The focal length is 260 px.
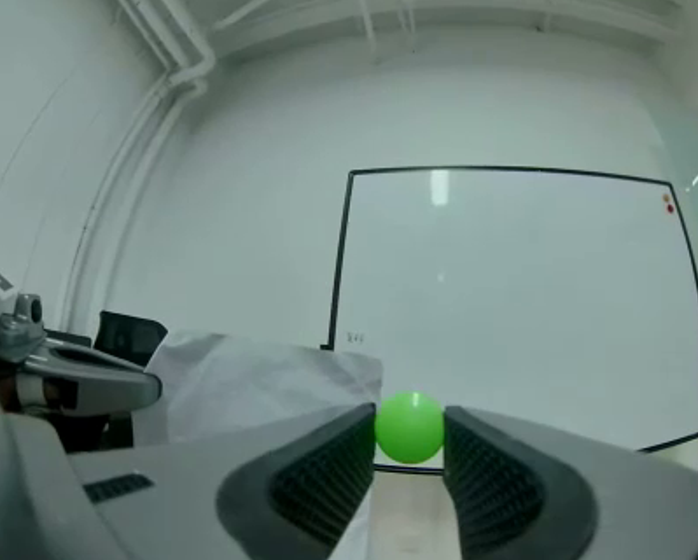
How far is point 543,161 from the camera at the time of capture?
98.9cm

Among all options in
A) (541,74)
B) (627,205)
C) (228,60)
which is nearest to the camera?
(627,205)

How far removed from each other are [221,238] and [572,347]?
1581mm

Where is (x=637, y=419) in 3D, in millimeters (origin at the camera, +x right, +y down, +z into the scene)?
(747, 395, 397)

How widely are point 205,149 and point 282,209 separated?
3.256 feet

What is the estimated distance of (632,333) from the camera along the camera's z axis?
0.46m

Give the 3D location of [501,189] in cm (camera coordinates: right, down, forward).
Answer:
(45.2, -27.9, 68.6)

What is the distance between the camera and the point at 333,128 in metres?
1.42

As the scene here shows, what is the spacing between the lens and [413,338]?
657 millimetres

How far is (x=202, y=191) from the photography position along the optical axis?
1580 mm

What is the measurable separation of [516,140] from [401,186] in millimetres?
833

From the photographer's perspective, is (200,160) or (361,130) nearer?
(361,130)

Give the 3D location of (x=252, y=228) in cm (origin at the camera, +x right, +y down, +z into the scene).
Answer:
(-49.5, -25.9, 134.6)

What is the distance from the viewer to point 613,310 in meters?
0.50

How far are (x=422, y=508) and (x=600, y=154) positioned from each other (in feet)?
5.82

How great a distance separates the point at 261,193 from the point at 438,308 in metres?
1.17

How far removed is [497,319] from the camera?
60.0 cm

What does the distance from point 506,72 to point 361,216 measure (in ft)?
5.04

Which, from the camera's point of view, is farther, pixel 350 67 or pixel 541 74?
pixel 350 67

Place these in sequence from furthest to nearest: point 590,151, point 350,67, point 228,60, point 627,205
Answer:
point 228,60
point 350,67
point 590,151
point 627,205

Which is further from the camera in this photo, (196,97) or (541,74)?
(196,97)

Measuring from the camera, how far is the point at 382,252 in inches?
29.33

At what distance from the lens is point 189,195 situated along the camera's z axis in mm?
1612
